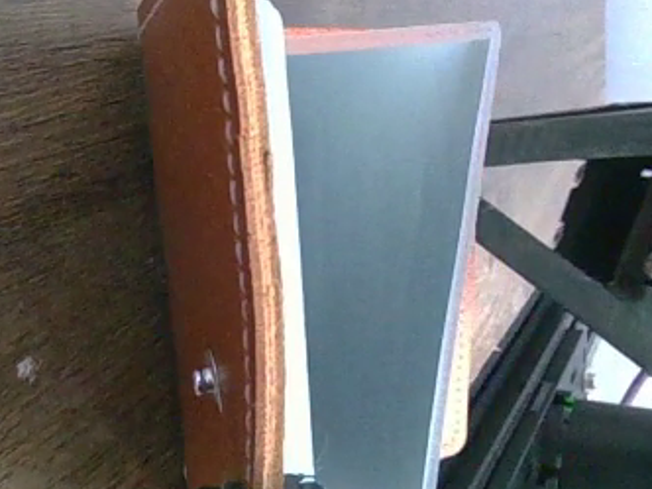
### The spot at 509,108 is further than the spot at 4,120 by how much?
258 millimeters behind.

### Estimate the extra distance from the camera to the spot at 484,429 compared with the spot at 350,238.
I'd say 211 millimeters.

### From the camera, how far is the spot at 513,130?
Its depth is about 192 millimeters.

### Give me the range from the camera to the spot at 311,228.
Close to 155 millimeters.

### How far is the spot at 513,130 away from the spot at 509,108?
The distance is about 191 millimeters.

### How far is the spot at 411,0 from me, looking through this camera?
The camera is 263 millimeters from the spot at 411,0.

